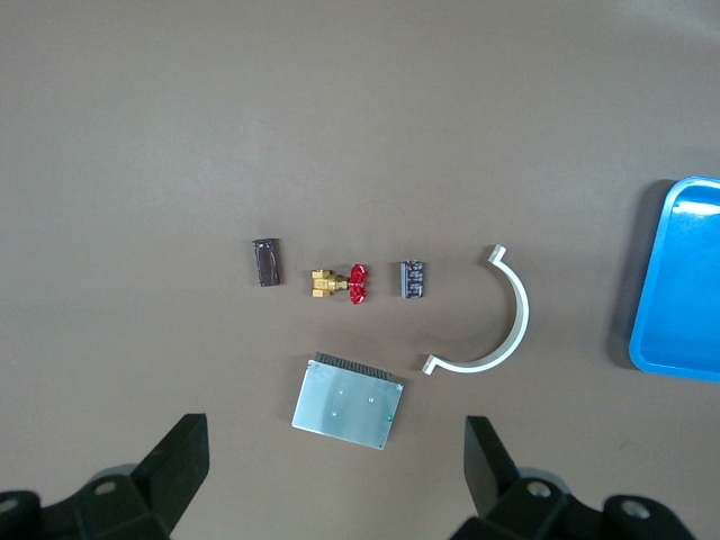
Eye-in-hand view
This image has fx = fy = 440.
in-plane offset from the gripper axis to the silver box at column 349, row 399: left: 9 mm, down: 141 mm
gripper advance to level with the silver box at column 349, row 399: 406 mm
